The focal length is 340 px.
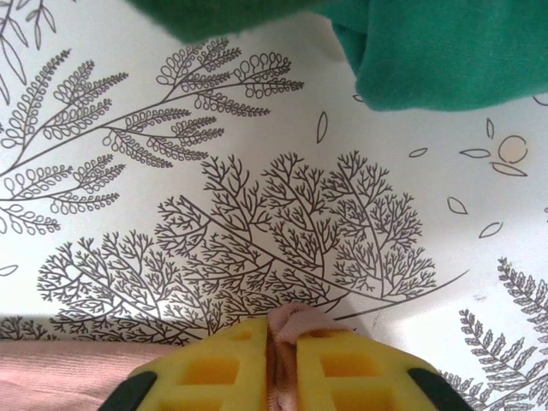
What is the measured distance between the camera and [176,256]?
0.090 m

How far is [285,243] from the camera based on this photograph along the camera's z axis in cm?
9.0

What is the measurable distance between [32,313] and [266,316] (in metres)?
0.066

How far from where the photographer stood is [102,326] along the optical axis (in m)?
0.094

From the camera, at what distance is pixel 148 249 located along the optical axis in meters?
0.089

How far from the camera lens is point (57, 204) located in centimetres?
8.6

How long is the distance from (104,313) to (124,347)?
11 millimetres

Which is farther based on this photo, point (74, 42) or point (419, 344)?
point (419, 344)

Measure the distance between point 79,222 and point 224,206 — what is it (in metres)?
0.039

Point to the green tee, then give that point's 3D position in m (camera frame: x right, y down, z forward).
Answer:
(428, 51), at (0.022, -0.023, 0.049)

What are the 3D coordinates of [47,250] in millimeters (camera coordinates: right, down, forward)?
(-61, 12, 89)

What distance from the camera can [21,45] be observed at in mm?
77

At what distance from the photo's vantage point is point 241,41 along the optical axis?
0.077 metres

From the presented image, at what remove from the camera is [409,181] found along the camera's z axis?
86mm

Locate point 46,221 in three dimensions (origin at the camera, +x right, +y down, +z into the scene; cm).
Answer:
(-6.0, 0.4, 8.7)

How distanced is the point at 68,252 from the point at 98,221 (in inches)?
0.50
